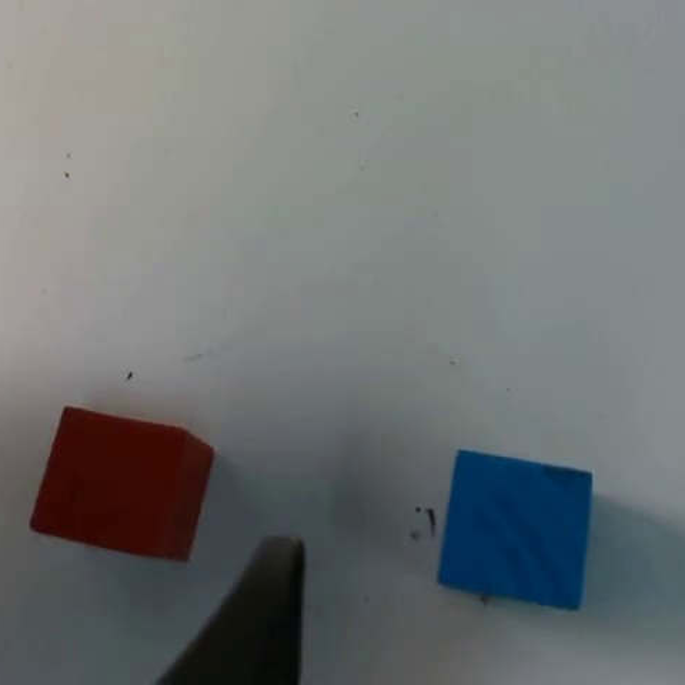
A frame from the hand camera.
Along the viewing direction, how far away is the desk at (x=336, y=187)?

Maybe 16.2 inches.

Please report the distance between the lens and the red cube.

12.9 inches, roughly.

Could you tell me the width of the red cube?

It measures about 2.6 inches.

